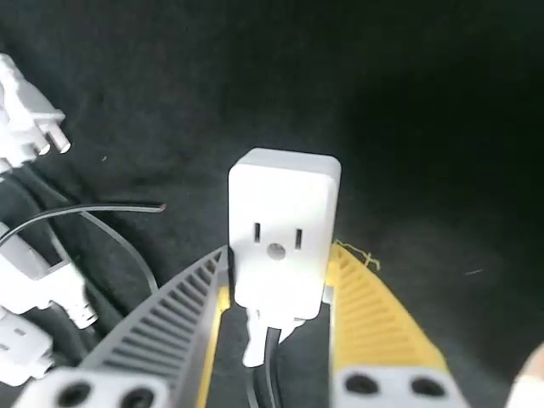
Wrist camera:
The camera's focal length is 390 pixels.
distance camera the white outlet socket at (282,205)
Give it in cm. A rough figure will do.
12 cm, roughly.
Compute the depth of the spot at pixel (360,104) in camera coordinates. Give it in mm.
Estimated at 153 mm.
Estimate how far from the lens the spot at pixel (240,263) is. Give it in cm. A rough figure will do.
I'd say 13 cm.
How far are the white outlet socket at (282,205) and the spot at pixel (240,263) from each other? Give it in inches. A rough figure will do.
My estimate is 1 in.
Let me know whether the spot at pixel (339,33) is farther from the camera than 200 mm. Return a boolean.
False
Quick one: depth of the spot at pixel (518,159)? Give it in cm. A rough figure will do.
It's about 14 cm away.
